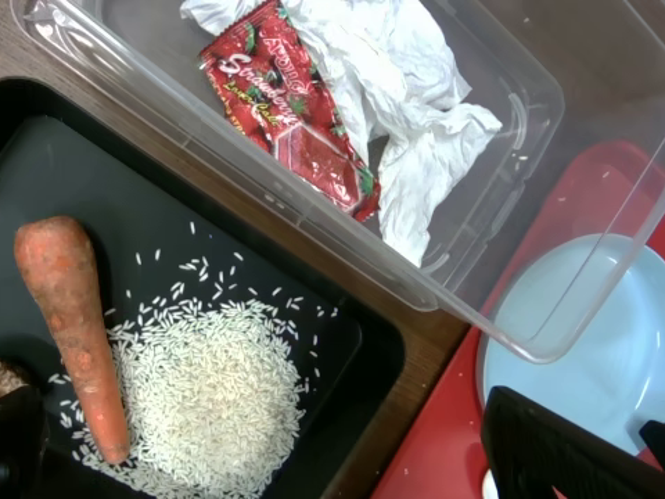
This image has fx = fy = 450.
The TCP, moving up or down in the tool frame to center on the red wrapper located at 287,104, needs to go 3 cm up.
The sideways correction needed to align the end effector with the carrot located at 72,331 is 10 cm left.
The left-right offset of the red wrapper located at 287,104 with respect to the end effector is 1 cm right.
The forward offset of the red wrapper located at 287,104 from the gripper's fingertips along the approach axis is 20 cm.
The z-distance from the camera to the carrot located at 72,331 is 24 cm.
